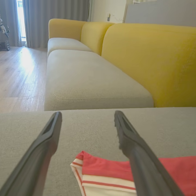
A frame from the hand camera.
Distance of the yellow-backed sofa at (166,60) from the lens (centimetres)? Round it. Answer in JSON.
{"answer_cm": 71}
Distance between the yellow-backed sofa at (166,60) and point (34,11) please
[centimetres] Round it. Answer in JSON.
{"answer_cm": 331}
Let me know the depth of point (44,33). [centimetres] Round it. Answer in JSON.
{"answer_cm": 316}
How far from the camera would you say point (67,84) is (centimetres)? Round it. Answer in JSON.
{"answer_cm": 65}
Is point (29,35) farther from the camera than point (3,45), or is it the other way around? Answer in JSON.
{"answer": "point (29,35)"}
depth of point (75,165)
[centimetres] Round it. Answer in JSON.
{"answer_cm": 24}
